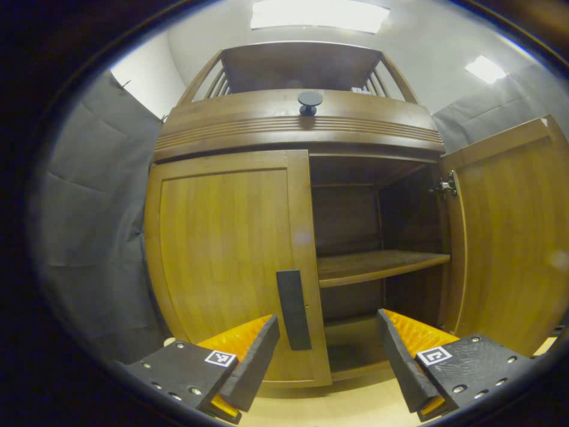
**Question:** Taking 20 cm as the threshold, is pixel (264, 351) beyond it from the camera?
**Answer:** no

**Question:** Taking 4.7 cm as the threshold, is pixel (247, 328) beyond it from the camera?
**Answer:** yes

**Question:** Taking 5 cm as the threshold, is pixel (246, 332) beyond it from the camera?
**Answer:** yes

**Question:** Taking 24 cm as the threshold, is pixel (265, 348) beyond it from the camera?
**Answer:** no

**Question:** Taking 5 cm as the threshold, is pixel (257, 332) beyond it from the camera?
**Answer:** yes

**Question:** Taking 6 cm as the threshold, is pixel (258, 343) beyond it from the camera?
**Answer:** yes

